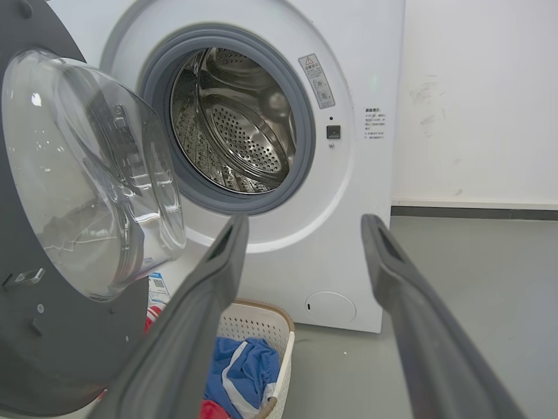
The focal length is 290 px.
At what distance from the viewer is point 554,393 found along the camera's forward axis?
19.22 inches

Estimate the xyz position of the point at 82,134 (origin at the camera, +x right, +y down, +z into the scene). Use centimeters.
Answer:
(-21.4, -8.2, 32.2)

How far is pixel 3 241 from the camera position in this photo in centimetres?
20.8

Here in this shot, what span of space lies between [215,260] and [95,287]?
27.3 centimetres

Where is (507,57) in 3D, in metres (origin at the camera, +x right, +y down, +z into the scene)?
(0.677, -0.453, 0.778)

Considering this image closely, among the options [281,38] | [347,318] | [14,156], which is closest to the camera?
[14,156]

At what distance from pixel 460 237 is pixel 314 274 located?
0.653 m

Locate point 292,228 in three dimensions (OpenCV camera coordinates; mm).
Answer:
(28, 37, 579)

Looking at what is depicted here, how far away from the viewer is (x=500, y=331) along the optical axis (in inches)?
24.46

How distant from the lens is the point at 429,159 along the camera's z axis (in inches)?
38.60

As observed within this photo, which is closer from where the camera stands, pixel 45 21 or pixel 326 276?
pixel 45 21

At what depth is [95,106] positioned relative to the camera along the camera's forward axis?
0.346 m

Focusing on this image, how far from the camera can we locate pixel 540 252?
818 mm

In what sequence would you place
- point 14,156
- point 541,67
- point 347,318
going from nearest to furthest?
point 14,156 → point 347,318 → point 541,67

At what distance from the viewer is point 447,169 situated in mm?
978

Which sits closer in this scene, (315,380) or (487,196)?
(315,380)

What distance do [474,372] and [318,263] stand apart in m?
0.536

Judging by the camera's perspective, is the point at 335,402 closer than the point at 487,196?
Yes

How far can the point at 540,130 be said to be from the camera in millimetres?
834

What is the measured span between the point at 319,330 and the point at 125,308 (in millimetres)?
493

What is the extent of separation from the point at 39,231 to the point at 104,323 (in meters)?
0.114

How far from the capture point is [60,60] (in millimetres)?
315

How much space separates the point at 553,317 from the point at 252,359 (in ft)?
2.357
